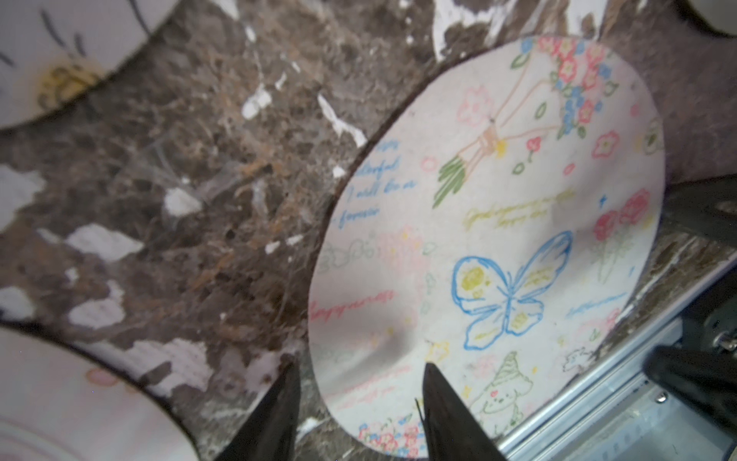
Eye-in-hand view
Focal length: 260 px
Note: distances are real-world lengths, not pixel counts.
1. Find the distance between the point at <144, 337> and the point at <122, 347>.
6mm
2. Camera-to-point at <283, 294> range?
85mm
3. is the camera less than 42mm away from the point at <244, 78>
No
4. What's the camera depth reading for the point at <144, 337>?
77mm
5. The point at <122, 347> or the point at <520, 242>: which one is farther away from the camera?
The point at <520, 242>
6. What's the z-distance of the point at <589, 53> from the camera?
86mm
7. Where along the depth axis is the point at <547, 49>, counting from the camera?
81mm
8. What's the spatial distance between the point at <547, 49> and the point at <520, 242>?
63mm
